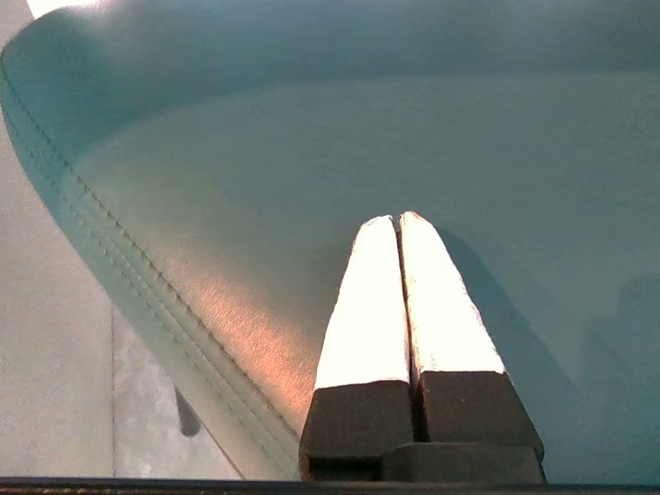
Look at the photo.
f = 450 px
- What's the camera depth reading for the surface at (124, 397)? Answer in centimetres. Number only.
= 71.0
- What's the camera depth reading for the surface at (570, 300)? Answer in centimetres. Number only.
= 14.2
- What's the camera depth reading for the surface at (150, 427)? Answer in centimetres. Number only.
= 68.6
